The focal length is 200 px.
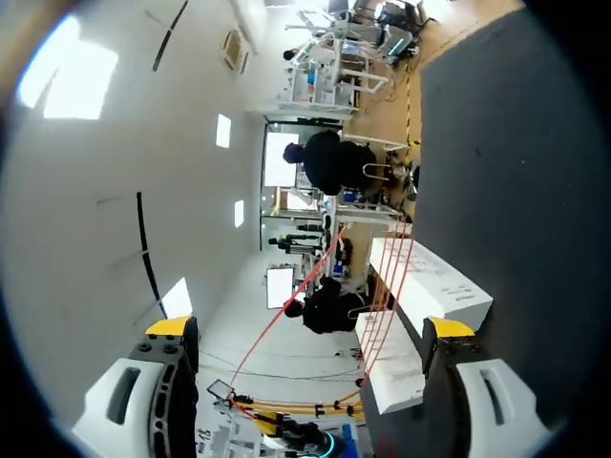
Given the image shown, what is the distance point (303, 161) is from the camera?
66.00 inches

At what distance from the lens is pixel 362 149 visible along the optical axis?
1.500m

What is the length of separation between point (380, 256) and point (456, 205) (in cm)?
18.8

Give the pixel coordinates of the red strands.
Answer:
[404, 275]

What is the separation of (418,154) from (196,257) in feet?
10.533

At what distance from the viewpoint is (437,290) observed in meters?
0.226

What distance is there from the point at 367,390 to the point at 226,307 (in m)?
3.642

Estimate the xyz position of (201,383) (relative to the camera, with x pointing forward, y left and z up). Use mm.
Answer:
(1830, 1451, -1999)

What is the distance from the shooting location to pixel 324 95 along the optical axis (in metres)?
3.621

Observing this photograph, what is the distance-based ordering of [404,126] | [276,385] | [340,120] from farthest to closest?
[340,120]
[276,385]
[404,126]

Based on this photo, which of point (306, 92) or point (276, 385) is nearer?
point (276, 385)

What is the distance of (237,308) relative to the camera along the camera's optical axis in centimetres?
358.1

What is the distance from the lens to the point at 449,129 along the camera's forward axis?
11.34 inches

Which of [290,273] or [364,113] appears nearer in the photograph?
[290,273]

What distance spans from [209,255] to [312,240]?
91.54 inches

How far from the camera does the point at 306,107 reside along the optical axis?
3907 millimetres

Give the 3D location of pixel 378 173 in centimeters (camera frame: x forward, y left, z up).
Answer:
(152.7, -55.4, 49.3)

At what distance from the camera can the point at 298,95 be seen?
3.691 m
